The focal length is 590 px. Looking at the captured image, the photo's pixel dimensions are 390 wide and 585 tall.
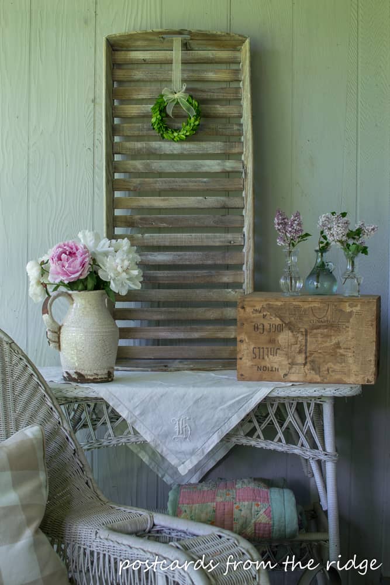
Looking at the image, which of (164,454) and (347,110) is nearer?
(164,454)

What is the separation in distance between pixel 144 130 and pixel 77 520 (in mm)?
1205

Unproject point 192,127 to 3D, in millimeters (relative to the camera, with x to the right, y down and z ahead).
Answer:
(-9, -518, 1843)

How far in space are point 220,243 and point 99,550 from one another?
101 centimetres

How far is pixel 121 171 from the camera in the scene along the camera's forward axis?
1878mm

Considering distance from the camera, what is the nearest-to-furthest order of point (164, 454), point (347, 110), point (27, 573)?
1. point (27, 573)
2. point (164, 454)
3. point (347, 110)

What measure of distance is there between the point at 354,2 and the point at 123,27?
76cm

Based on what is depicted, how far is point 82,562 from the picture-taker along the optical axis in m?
1.19

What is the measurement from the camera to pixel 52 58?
6.38ft

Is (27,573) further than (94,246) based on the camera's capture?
No

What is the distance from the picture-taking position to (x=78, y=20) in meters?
1.94

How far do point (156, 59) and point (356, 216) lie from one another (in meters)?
0.82

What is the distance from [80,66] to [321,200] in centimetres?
91

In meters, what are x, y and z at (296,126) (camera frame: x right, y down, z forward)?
(0.33, -0.55, 1.94)

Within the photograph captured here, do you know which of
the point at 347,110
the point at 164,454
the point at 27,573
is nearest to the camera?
the point at 27,573

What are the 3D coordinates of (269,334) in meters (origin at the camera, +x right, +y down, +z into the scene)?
(0.20, 0.11, 1.59)

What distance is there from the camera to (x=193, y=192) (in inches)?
75.6

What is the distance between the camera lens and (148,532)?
1.21 m

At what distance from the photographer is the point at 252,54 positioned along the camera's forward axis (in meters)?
1.93

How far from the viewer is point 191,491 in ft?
5.46

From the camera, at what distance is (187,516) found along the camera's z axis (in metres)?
1.61

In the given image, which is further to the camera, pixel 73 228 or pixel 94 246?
pixel 73 228

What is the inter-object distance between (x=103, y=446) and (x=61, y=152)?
0.97 metres
